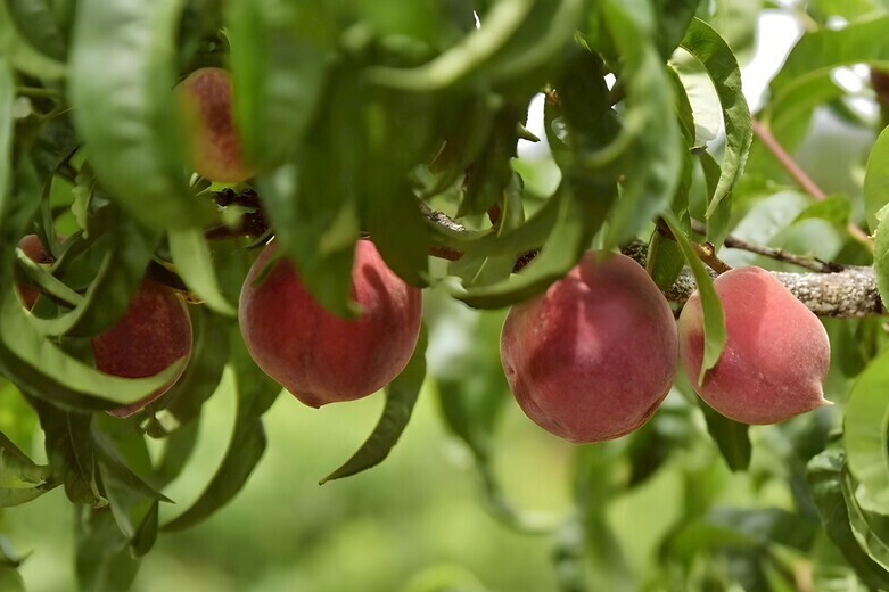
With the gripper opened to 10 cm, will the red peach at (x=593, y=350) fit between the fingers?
Yes
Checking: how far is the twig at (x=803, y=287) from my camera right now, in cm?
It's 73.9 cm away.
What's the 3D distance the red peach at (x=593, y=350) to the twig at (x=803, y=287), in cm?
The distance is about 15.2 cm.
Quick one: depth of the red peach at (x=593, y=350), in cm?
62.5 cm.
